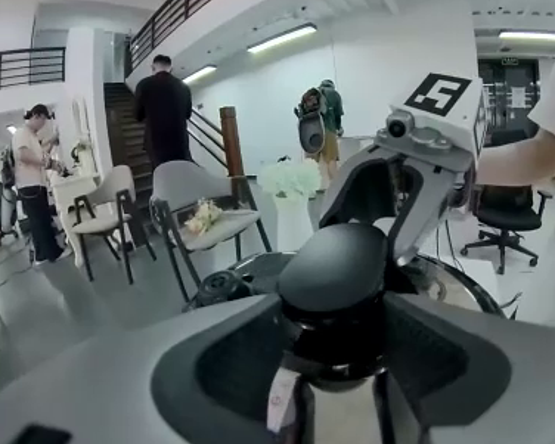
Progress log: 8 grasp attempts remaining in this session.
**Question:** Estimate the distance from the camera to the point at (186, 208). Roughly is fine. Say it as you would aloud.
**Answer:** four feet

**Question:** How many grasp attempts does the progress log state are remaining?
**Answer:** The progress log states that 8 grasp attempts are remaining.

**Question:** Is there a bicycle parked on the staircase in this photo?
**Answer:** No, there is not.

**Question:** How far into the scene is the point at (124, 258), counting from the camera? Roughly is fine. Say it as you would aloud.
**Answer:** five feet

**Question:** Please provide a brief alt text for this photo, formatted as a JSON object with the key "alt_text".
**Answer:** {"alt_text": "Wide-angle view from a robotic gripper in a bright room with chairs, a staircase and several people in the background"}

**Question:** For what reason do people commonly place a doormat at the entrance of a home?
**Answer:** A doormat allows people to wipe dirt and moisture from their shoes before entering.

**Question:** Please tell me the depth of the point at (217, 157) as seen from the camera. Roughly is fine. Say it as you would aloud.
**Answer:** ten feet

**Question:** Range to the point at (133, 295)? Roughly is fine. Say it as you would aloud.
**Answer:** five feet

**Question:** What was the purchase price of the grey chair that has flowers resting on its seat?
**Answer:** The price of the chair cannot be determined from the photo.

